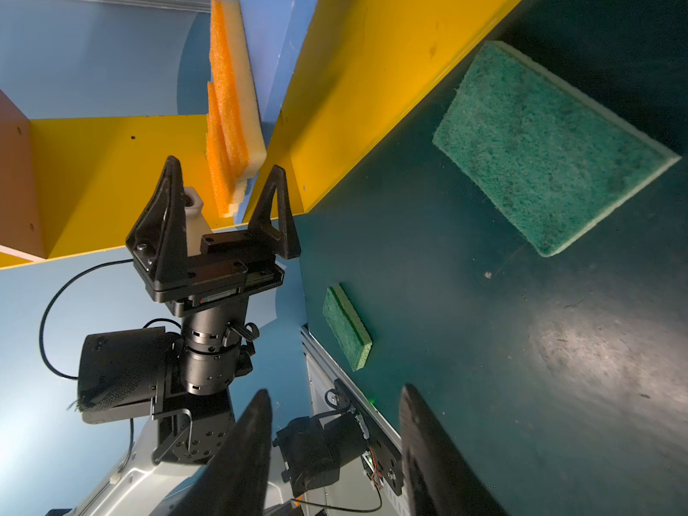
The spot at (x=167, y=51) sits 53.7cm from the camera.
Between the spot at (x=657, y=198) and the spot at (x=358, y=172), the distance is 27.7cm.
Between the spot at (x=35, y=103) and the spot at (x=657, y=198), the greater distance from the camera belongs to the spot at (x=35, y=103).
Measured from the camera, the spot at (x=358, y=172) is 37.7cm away.
